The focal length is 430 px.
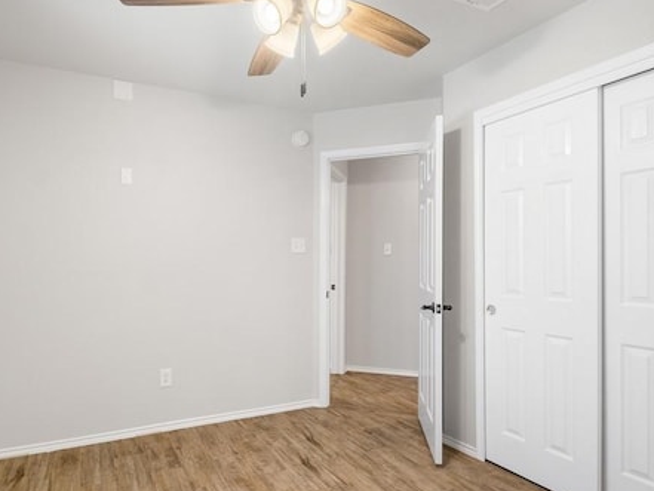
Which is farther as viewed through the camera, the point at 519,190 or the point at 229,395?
the point at 229,395

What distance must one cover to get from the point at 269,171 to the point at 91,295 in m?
1.67

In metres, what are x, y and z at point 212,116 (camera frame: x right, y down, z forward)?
(-0.89, -0.99, 3.25)

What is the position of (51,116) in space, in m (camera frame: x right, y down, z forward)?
(-1.80, -0.84, 2.63)

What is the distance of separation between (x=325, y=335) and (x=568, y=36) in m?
2.51

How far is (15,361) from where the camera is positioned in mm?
2437

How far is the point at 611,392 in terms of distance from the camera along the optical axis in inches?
86.4

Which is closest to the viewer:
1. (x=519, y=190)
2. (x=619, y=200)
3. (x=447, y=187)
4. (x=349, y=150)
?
(x=619, y=200)

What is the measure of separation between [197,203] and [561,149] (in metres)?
2.32

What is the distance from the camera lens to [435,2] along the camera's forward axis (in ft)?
7.26

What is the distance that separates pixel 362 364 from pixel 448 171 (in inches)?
104

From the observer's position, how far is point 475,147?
2.81 m

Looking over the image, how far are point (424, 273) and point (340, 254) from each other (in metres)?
1.71

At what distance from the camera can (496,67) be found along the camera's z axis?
2730mm

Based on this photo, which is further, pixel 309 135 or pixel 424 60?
pixel 309 135

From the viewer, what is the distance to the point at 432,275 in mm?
2851

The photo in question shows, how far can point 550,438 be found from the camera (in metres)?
2.37

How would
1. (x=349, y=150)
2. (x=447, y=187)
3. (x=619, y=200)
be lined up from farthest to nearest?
(x=349, y=150) > (x=447, y=187) > (x=619, y=200)

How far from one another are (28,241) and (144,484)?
1652mm

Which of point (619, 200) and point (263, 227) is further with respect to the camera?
point (263, 227)

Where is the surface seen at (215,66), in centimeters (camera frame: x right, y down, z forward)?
(-72, -115, 274)

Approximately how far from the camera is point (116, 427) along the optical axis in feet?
9.00

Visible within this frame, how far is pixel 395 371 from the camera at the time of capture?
4774 millimetres
